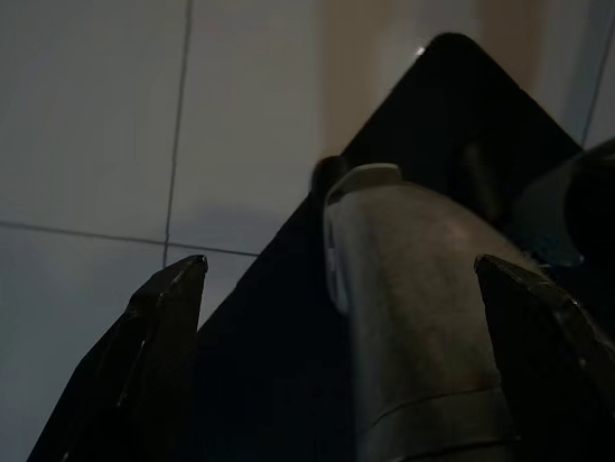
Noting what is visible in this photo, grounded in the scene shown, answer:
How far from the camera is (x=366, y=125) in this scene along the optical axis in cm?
57.8

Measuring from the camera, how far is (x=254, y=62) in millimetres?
561

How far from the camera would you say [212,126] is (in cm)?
57.0

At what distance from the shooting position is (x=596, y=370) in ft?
0.23

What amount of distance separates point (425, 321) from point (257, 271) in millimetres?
491

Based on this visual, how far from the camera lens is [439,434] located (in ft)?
0.33

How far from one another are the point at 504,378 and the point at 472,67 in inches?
22.31

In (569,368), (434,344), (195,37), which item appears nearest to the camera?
(569,368)

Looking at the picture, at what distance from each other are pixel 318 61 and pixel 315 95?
0.141 feet

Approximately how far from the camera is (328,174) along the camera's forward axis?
1.919 feet

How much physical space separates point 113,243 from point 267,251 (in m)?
0.20

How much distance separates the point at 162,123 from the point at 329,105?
21.1 centimetres

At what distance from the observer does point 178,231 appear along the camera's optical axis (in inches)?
23.07

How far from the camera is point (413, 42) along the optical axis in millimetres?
575

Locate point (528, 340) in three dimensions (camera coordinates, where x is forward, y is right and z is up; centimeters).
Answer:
(8.7, 4.2, -2.1)

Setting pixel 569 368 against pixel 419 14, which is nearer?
pixel 569 368

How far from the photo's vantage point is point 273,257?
1.974ft

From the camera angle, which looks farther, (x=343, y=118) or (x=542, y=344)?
(x=343, y=118)

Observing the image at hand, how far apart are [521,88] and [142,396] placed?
25.16 inches

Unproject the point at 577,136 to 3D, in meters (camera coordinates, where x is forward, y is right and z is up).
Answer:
(0.612, 0.370, 0.130)

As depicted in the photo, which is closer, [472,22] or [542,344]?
[542,344]

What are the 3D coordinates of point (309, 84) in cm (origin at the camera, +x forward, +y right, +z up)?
(57.0, 0.3, 18.6)

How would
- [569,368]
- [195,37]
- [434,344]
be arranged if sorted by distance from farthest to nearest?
1. [195,37]
2. [434,344]
3. [569,368]
